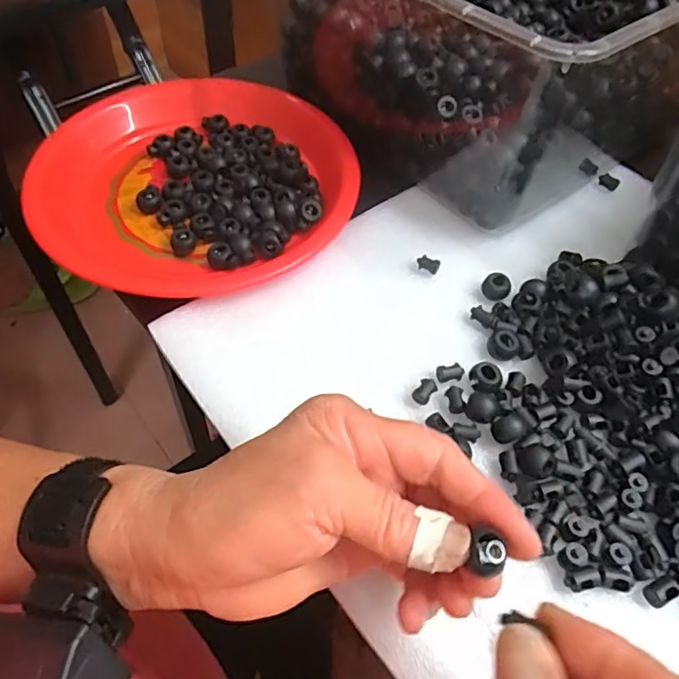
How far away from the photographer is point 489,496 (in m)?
0.221

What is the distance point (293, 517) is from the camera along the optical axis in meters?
0.203

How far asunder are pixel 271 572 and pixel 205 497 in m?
0.036

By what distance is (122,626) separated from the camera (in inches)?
9.46

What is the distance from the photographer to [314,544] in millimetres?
207

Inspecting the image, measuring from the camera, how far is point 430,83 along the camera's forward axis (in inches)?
14.34

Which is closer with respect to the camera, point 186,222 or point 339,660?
point 186,222

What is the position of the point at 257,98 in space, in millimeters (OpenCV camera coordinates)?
(-68, -197, 455)

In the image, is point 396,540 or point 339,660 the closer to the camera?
point 396,540

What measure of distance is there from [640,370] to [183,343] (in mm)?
255

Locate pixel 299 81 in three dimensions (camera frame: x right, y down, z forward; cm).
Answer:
(-3.7, -22.7, 48.9)

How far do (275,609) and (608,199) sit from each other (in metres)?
0.377

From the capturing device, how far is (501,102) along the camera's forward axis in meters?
0.378

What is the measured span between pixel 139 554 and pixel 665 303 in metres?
0.293

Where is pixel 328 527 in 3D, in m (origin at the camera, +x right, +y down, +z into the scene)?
(-0.005, 0.067, 0.208)

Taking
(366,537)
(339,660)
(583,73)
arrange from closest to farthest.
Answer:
1. (366,537)
2. (583,73)
3. (339,660)

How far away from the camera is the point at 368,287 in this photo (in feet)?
1.210

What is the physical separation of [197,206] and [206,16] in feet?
1.776

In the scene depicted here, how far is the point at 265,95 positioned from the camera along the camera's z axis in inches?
17.97

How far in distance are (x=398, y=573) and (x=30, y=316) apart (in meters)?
1.177

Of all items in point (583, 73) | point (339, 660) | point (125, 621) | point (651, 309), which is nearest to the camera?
point (125, 621)

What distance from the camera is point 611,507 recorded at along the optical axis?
0.941ft

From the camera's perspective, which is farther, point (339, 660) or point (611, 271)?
point (339, 660)
